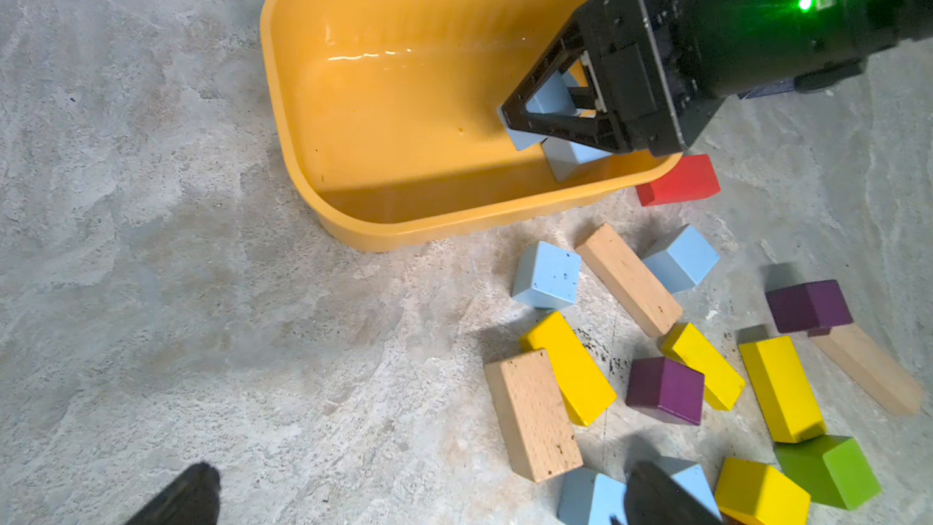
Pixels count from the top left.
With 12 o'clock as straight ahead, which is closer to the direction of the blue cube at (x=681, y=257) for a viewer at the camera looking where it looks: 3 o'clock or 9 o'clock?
3 o'clock.
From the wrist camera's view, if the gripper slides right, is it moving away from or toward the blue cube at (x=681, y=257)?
Toward.
